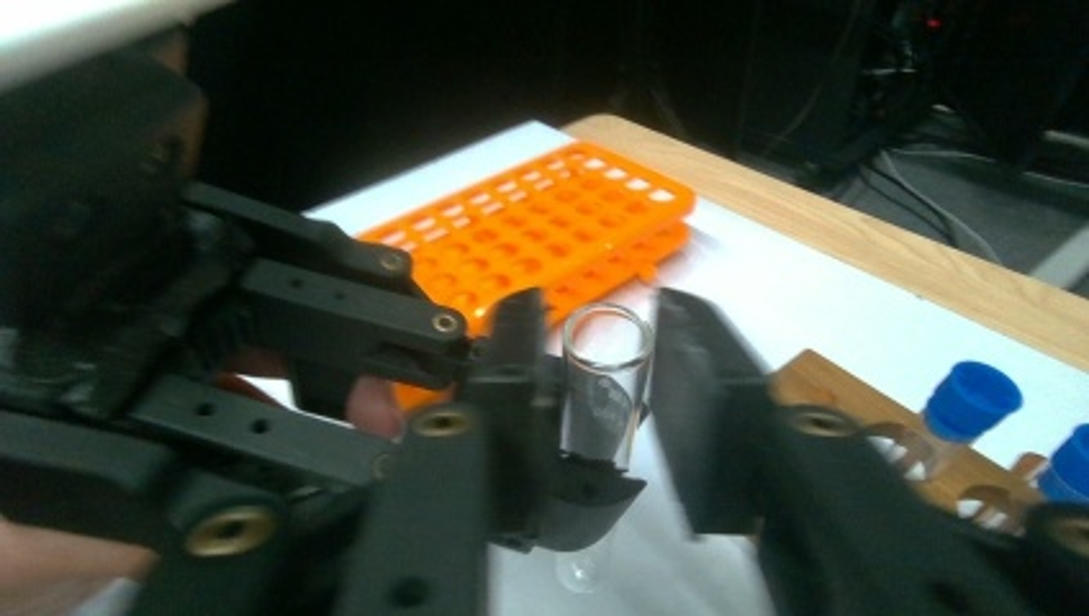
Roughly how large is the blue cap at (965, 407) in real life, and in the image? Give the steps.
True size ≈ 2.2 cm
Edges: (939, 434), (1001, 372)
Size in the image = √((1001 - 939)² + (434 - 372)²) = 88 px
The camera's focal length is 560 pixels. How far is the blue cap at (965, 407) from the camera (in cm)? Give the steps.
Depth = focal length · true size / size in the image = 560 · 2.2 / 88 = 14.0 cm
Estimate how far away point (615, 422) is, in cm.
8.7
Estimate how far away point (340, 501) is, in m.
0.07
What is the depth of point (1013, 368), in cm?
29.8
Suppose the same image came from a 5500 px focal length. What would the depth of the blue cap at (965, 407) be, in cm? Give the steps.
Depth = focal length · true size / size in the image = 5500 · 2.2 / 88 = 137.5 cm
